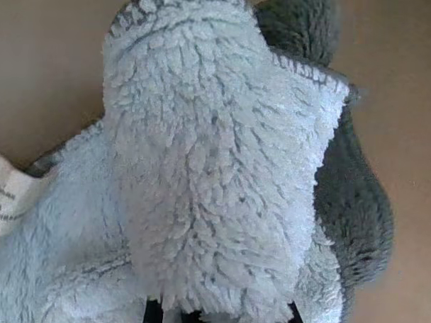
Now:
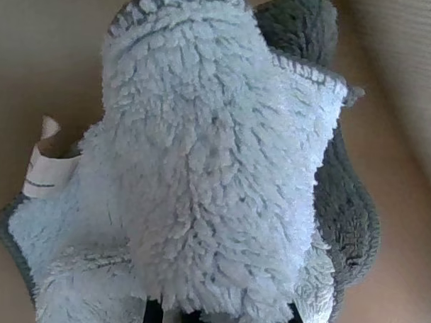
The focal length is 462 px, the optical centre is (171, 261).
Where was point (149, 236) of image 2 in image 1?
moved
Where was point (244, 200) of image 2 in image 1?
moved
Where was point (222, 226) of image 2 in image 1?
moved
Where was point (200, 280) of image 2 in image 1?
moved
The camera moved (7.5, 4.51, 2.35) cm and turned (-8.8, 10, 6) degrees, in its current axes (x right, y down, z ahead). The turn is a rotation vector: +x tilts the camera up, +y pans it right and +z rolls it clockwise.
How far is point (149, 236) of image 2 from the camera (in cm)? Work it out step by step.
Match in image 1: it moved, so can't triangulate
Depth ≈ 10.2 cm
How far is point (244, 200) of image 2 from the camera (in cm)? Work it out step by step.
Match in image 1: it moved, so can't triangulate
Depth ≈ 9.7 cm
